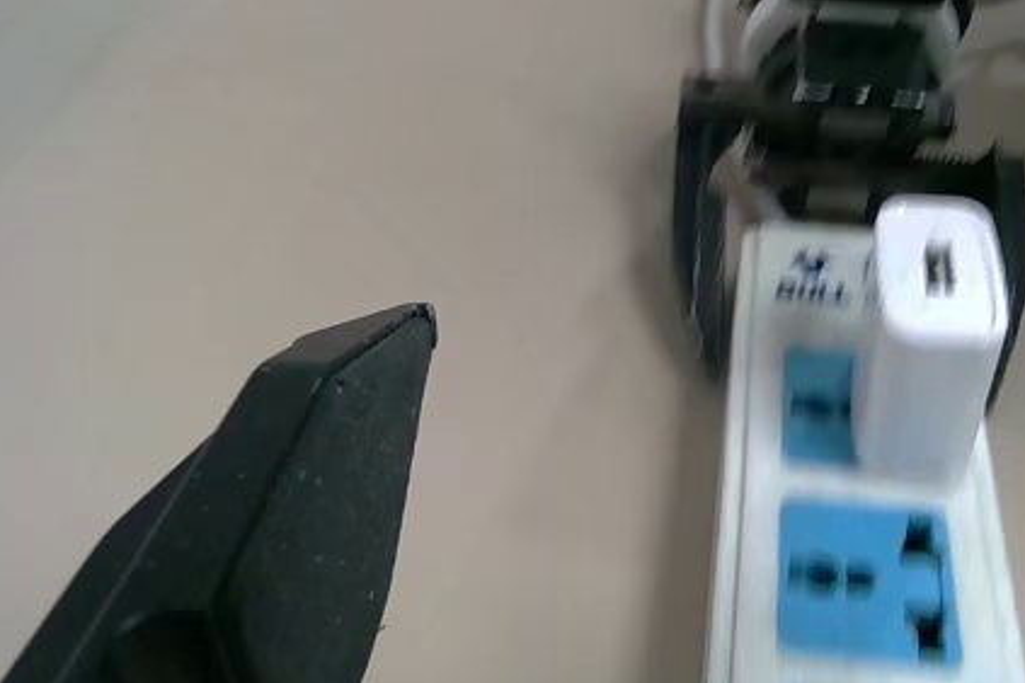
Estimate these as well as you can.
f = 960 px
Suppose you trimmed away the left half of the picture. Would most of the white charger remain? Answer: Yes.
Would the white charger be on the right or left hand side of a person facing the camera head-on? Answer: Left.
